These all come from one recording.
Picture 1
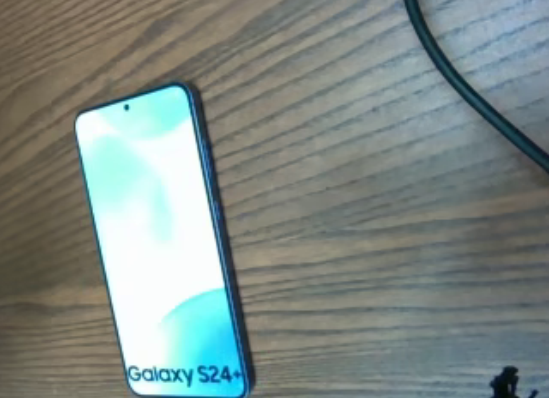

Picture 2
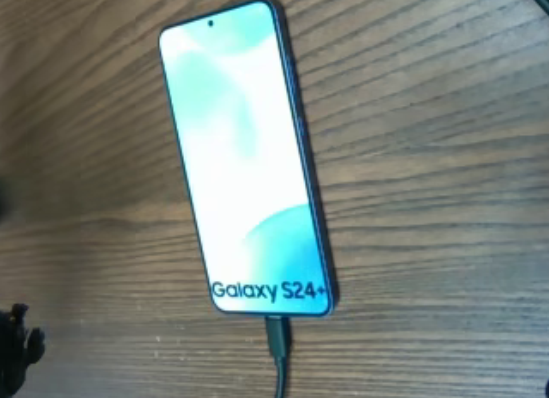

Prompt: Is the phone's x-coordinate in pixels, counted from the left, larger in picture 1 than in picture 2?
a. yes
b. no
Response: b.

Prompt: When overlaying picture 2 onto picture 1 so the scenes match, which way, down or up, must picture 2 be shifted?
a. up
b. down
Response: b.

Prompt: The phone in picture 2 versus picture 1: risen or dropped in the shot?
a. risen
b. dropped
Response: a.

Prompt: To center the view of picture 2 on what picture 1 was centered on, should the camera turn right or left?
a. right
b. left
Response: a.

